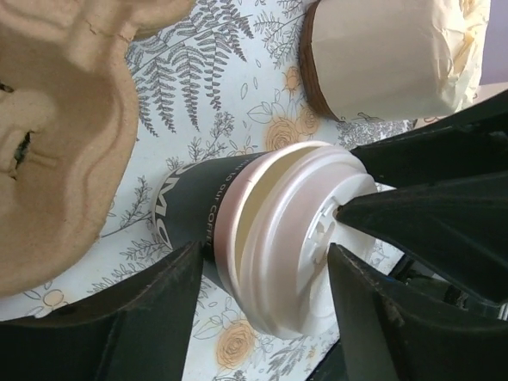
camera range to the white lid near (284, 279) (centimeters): 13.6
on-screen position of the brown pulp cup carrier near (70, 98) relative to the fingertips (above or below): above
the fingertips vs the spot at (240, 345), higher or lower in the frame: higher
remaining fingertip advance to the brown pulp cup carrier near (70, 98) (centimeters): 4.6
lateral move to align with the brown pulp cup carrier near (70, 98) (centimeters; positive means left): +8.4
